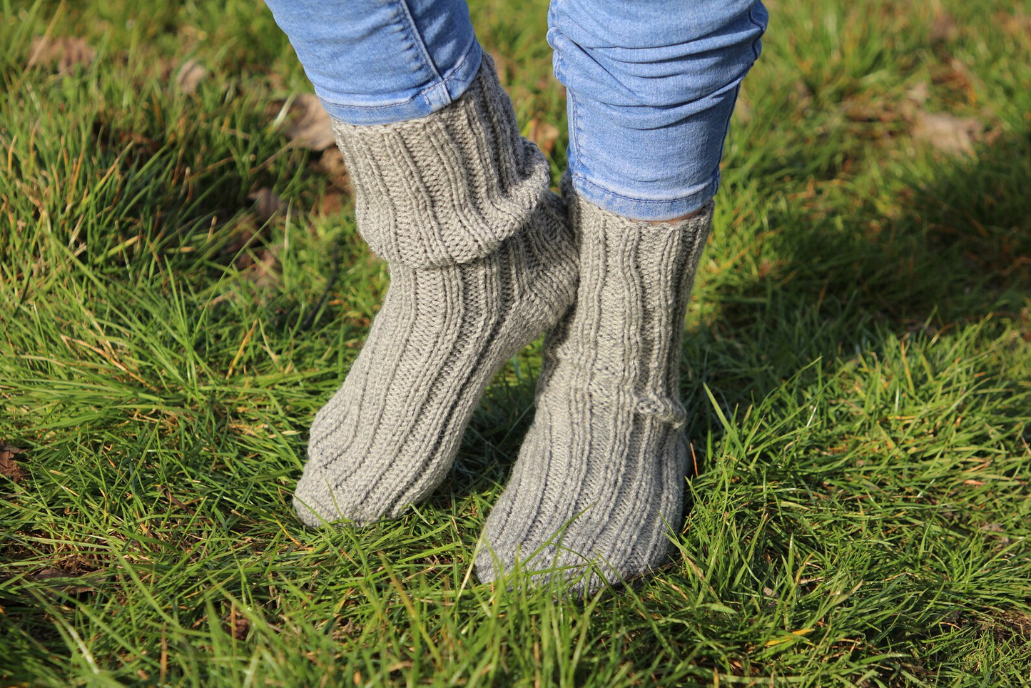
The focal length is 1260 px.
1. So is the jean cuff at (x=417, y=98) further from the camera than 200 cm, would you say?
no
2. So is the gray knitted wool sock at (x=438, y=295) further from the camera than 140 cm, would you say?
no
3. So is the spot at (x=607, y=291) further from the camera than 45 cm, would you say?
yes
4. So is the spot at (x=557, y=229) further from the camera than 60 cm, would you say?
yes
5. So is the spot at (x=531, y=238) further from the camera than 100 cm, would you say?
no
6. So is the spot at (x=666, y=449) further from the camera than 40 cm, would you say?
yes
